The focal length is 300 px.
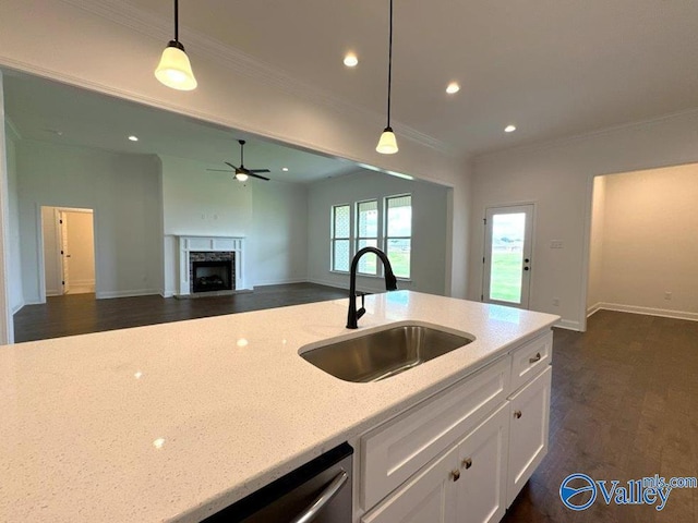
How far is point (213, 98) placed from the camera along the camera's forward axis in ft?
8.80

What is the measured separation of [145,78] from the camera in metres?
2.35

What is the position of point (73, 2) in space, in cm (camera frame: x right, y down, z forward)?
(-192, -181, 207)

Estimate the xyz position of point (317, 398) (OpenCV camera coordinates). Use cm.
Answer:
(-8, 35, 76)

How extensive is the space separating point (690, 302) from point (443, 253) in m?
4.26

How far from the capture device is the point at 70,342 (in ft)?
3.65

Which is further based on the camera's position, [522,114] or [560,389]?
[522,114]

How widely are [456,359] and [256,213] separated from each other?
8270 millimetres

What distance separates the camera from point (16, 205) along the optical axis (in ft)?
17.9

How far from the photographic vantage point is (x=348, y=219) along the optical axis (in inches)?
322

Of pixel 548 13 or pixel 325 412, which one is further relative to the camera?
pixel 548 13

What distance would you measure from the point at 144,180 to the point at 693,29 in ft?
27.9

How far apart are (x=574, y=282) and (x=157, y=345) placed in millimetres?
5414

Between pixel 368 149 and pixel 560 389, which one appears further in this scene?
pixel 368 149

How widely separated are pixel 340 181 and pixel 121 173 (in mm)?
5044

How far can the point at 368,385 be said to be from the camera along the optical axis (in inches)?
32.9

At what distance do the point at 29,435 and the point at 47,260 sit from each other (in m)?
8.66

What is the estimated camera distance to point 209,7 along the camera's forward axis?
2.24 meters

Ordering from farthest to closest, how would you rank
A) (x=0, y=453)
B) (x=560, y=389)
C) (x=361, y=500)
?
(x=560, y=389) → (x=361, y=500) → (x=0, y=453)

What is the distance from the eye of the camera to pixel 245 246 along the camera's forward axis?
7.69 meters

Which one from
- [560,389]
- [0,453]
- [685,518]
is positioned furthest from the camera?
[560,389]

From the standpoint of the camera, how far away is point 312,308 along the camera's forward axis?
174 cm

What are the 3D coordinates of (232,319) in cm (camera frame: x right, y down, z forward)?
(-58, 29, 148)
